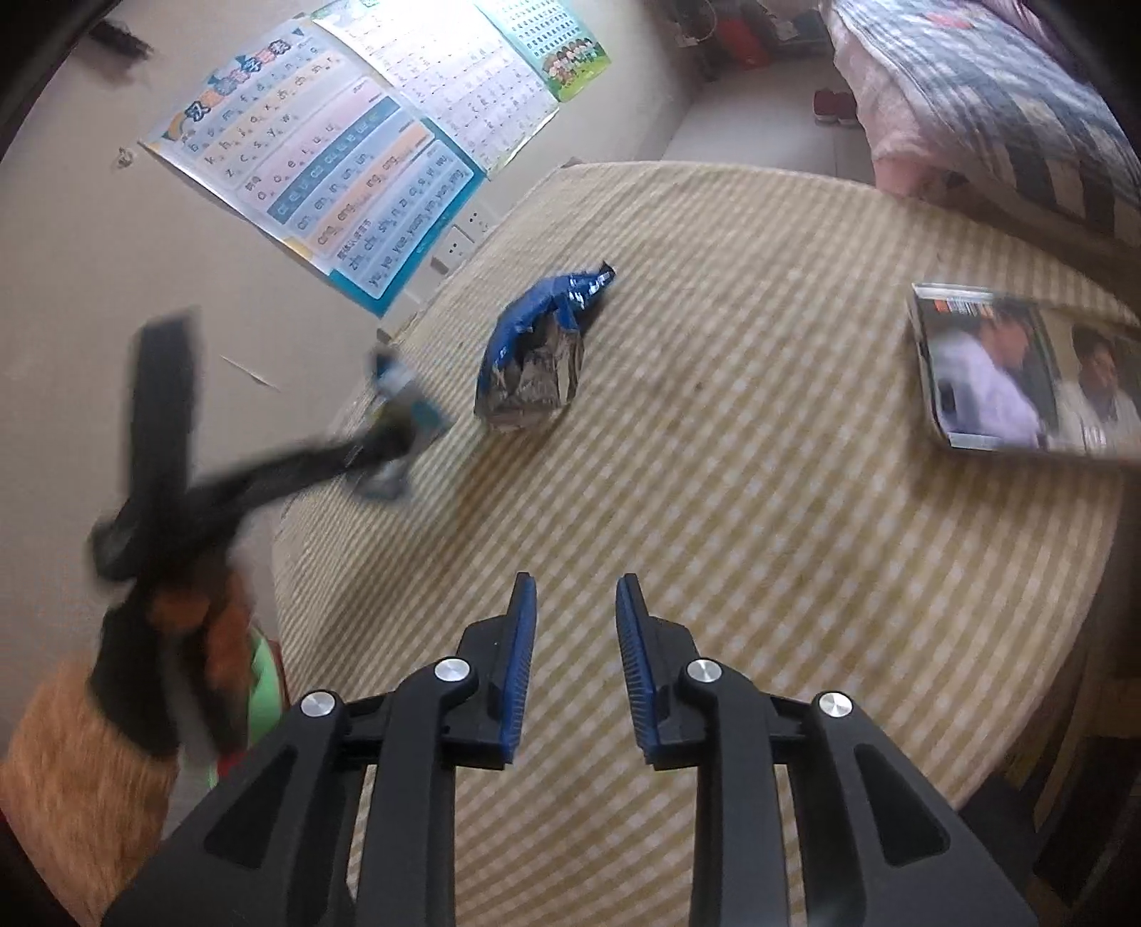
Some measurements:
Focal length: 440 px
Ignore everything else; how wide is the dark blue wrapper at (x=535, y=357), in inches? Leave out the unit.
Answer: 1.9
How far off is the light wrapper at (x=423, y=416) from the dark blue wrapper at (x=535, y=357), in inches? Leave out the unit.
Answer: 2.5
